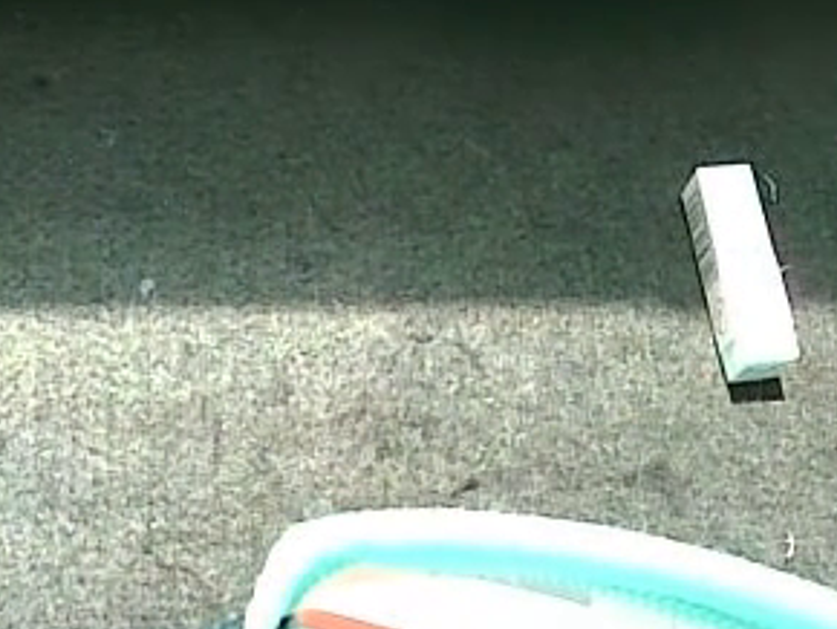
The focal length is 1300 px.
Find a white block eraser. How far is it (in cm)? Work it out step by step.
Pixel: (740, 275)
Edge pixels: (713, 164), (765, 377)
Span in pixels = √((765 − 713)² + (377 − 164)²) = 219 px
Real span ≈ 6.0 cm
Depth = focal length × real span ÷ span in pixels = 1300 × 6.0 ÷ 219 = 35.6 cm
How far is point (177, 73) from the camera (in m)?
0.36
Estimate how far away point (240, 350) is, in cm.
33.8
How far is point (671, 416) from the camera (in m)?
0.34
